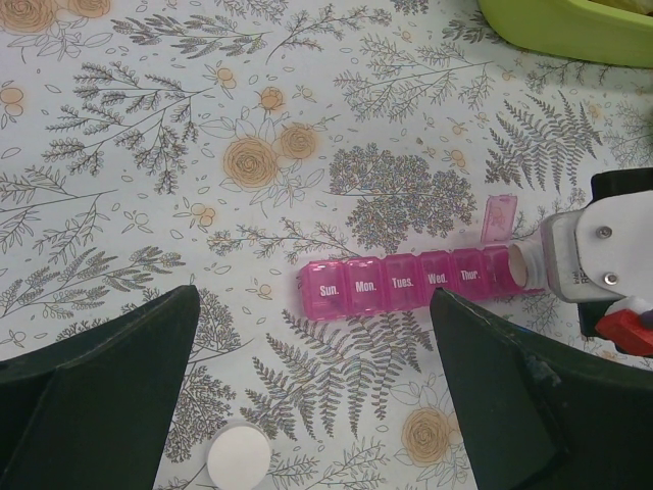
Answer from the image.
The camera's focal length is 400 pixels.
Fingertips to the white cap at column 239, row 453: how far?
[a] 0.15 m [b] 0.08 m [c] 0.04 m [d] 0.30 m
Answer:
a
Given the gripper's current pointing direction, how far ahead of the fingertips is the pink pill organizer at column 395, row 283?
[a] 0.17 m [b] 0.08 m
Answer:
b
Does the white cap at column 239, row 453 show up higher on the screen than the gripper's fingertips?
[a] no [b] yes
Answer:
a
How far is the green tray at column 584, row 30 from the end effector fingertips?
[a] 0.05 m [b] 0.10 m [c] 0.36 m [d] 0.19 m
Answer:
c
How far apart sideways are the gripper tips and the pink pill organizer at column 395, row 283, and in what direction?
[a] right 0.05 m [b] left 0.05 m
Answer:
a
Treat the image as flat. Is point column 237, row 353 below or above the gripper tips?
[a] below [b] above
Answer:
a
